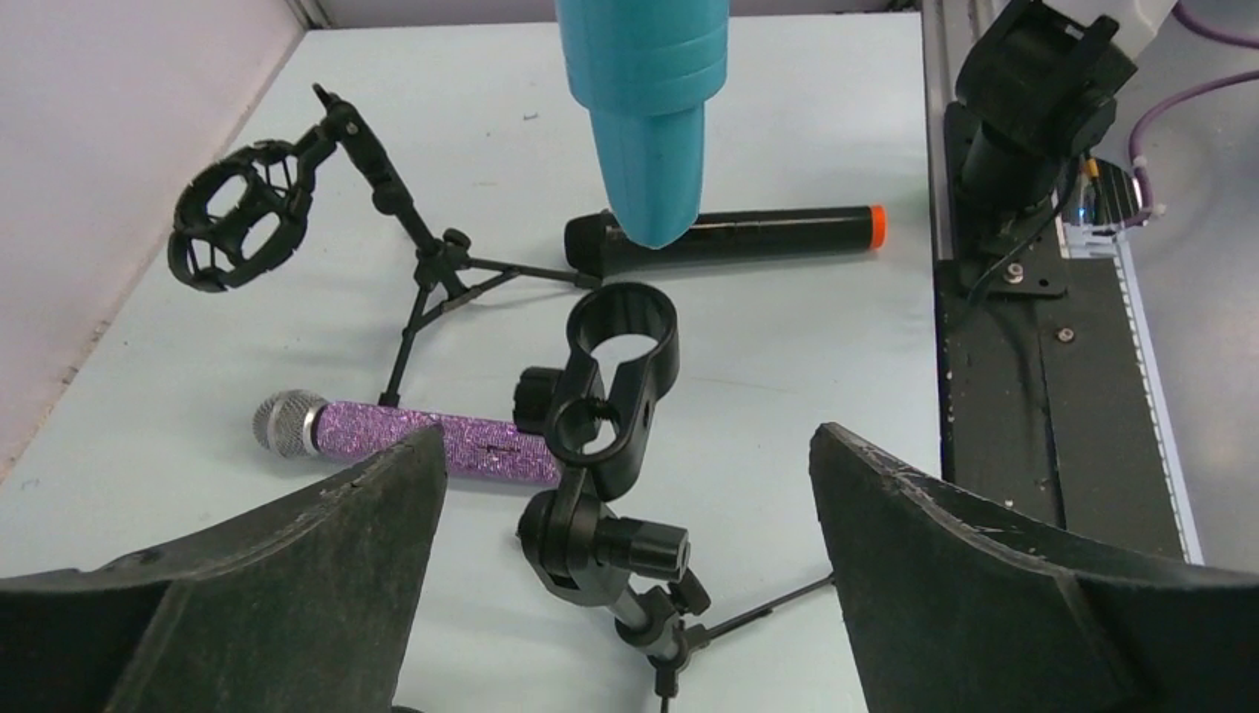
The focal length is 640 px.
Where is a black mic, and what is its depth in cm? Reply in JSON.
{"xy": [811, 230], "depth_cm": 47.9}
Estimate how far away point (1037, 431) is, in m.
0.406
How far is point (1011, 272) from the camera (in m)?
0.449
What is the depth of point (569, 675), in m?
0.377
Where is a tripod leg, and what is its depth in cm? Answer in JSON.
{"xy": [422, 318], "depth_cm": 48.0}
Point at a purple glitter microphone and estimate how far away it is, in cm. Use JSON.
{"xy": [308, 424], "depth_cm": 44.5}
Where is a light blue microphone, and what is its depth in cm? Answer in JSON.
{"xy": [645, 45], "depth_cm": 11.5}
